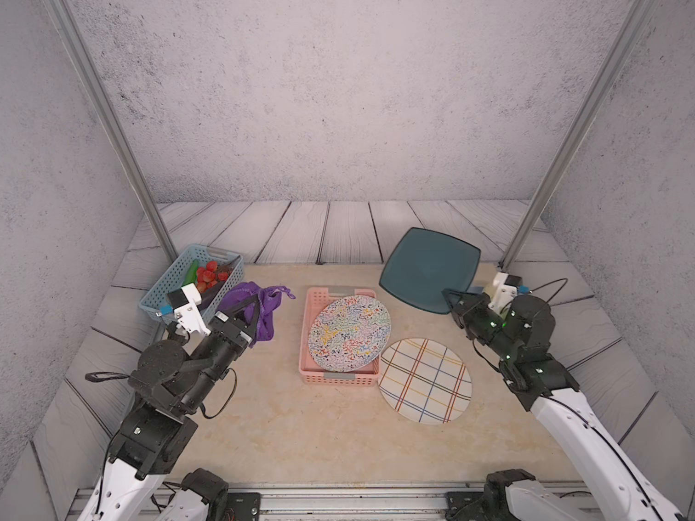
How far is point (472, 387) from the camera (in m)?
0.923
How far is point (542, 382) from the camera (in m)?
0.529
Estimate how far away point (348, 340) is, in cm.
98.3
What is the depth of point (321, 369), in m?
0.955
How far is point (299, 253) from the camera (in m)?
1.241
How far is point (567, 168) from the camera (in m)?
0.963
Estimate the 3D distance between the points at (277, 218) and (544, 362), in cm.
84.0
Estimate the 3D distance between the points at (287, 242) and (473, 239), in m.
0.640
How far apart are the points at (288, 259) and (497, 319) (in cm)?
79.8
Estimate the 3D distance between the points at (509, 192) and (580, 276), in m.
0.321
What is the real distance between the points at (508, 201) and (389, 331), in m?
0.577
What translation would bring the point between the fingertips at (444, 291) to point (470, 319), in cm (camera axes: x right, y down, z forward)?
1.9, 5.2, -8.8
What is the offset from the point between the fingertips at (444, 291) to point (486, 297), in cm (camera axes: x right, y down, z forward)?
4.2, 1.1, -10.4
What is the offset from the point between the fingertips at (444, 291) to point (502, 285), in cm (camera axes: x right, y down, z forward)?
9.0, -1.2, -6.8
